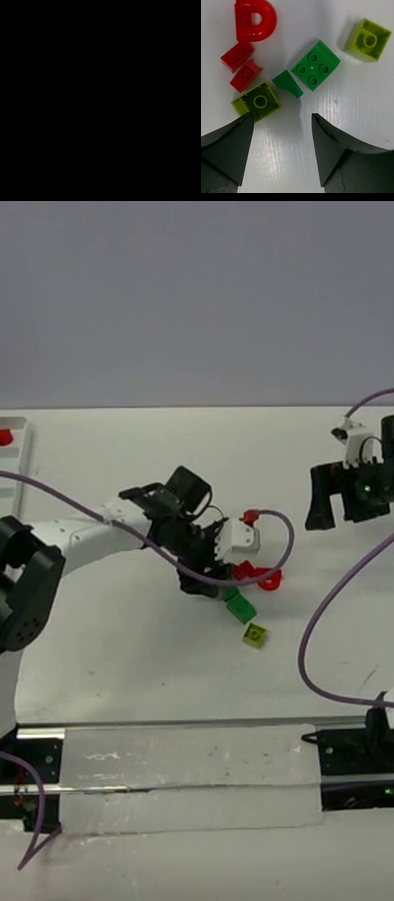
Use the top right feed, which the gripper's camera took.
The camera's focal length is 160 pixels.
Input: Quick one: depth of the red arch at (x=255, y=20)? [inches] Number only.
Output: 6.4
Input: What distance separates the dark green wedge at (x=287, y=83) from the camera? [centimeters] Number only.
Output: 16.3
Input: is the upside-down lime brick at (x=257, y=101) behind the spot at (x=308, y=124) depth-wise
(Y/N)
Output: N.
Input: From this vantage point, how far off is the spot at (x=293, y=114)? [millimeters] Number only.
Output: 183
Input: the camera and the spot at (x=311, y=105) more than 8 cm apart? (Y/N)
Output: Y.
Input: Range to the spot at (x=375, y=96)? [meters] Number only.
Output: 0.189
